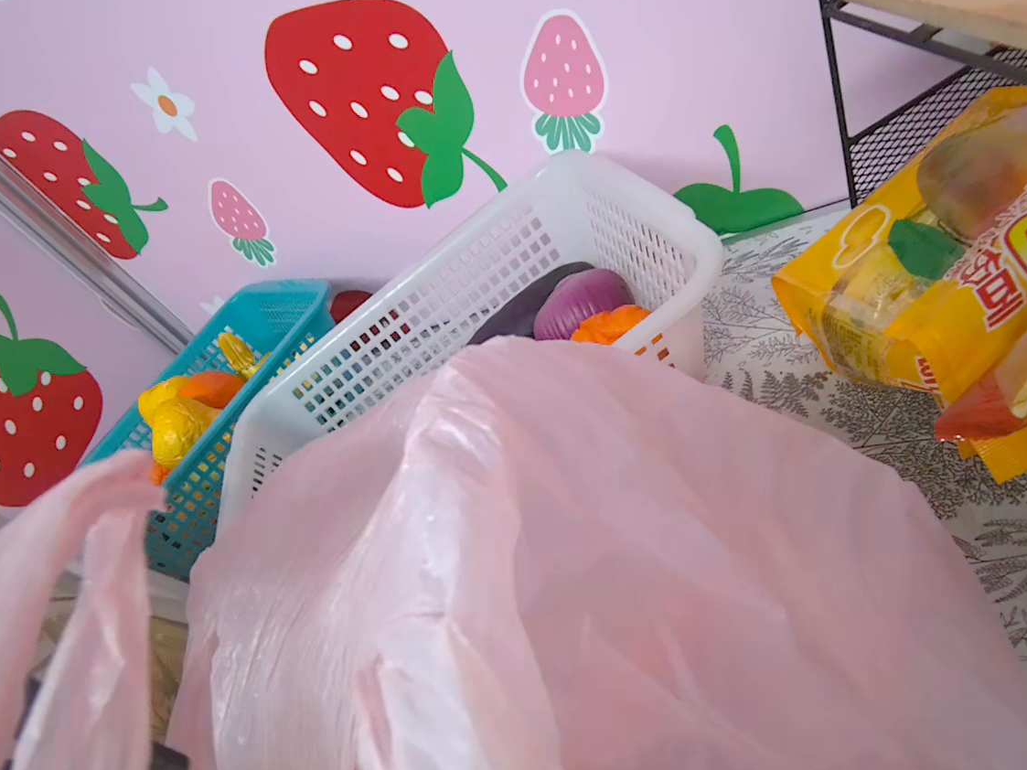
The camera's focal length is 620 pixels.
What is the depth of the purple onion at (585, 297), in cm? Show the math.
Actual size ≈ 6.9 cm
Edges: (534, 326), (622, 278)
Size in pixels = √((622 - 534)² + (326 - 278)²) = 100 px
Distance from the camera = focal length · actual size / size in pixels = 620 · 6.9 / 100 = 42.8 cm
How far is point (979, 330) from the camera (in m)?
0.230
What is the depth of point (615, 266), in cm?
47.2
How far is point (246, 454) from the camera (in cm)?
48.2
